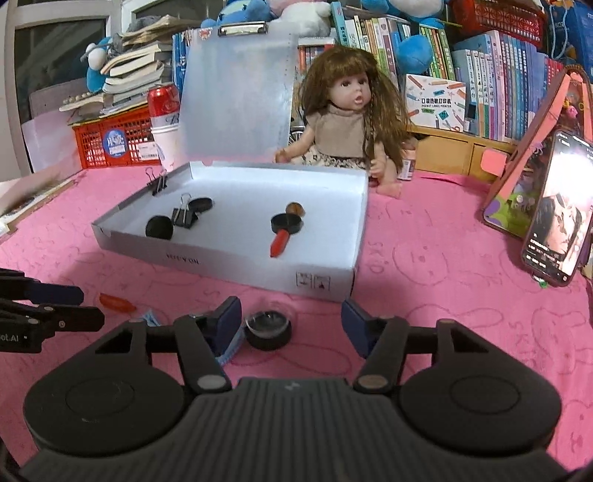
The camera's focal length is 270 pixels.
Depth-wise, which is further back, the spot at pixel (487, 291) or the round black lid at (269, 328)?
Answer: The spot at pixel (487, 291).
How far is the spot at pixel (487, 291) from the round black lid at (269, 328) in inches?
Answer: 8.1 inches.
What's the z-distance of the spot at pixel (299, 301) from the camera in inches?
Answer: 8.6 inches.
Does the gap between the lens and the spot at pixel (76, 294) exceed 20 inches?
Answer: No.
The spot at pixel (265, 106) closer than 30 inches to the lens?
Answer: Yes.
